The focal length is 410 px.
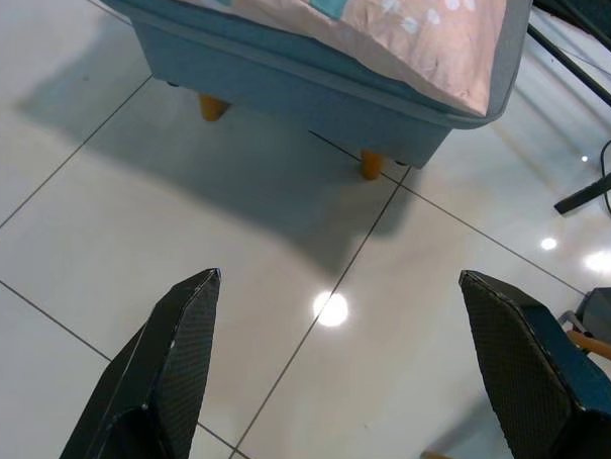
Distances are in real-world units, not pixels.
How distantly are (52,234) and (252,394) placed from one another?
50.1cm

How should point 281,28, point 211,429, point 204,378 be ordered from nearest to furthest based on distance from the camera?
point 204,378 < point 281,28 < point 211,429

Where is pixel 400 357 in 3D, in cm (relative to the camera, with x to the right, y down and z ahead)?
(17.9, 24.1, 77.7)

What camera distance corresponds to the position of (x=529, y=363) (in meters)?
0.077

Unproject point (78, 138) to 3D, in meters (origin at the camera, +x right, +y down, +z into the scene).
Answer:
(-0.482, -0.194, 0.873)

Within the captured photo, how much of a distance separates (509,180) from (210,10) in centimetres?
71.9

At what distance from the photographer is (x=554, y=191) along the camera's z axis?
0.924 m

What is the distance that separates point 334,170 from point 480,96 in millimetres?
489

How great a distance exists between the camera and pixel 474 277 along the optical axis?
0.350 feet

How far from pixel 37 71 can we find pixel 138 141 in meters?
0.288

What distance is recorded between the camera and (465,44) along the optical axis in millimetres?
400

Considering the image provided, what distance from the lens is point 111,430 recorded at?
63 mm

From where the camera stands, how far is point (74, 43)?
0.939 metres

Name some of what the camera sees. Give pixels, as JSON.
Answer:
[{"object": "stool", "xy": [289, 88]}]

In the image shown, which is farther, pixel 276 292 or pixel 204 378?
pixel 276 292

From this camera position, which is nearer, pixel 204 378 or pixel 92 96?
pixel 204 378

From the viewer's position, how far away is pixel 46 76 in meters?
0.911

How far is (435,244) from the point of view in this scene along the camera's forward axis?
0.855 m
